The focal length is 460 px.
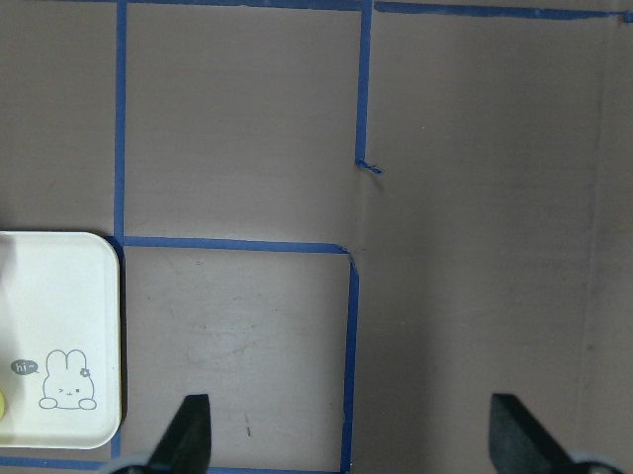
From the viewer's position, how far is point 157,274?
0.468 metres

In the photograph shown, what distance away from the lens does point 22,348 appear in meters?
0.472

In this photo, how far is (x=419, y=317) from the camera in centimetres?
47.0

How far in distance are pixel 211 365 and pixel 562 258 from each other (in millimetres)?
376

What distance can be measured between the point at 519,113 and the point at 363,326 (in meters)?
0.265

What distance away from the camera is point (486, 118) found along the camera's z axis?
1.498 ft

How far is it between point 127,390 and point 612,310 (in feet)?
1.665

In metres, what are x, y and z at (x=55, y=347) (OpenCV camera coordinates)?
(-0.271, 0.112, 0.472)

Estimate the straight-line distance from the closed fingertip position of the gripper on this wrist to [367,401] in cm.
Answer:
33.7

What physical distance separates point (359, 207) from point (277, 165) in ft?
0.305

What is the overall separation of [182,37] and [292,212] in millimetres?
204

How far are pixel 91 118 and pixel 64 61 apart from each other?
0.061m

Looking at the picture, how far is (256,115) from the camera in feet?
1.501

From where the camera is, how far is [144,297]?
470 millimetres

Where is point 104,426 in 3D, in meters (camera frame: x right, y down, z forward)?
(-0.224, 0.196, 0.477)

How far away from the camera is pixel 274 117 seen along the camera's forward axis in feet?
1.500

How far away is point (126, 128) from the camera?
45.9 cm

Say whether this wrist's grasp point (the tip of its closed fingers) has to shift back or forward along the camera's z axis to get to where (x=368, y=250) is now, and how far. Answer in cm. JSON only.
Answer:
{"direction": "forward", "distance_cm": 30.5}

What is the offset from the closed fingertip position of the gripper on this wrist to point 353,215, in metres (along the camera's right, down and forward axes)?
(0.023, -0.081, 0.303)

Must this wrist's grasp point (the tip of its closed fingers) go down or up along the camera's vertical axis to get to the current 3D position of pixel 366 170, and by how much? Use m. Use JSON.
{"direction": "up", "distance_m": 0.126}

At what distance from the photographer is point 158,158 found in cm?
46.1

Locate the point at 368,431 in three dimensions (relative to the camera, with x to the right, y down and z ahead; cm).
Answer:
(5.2, 20.1, 47.8)
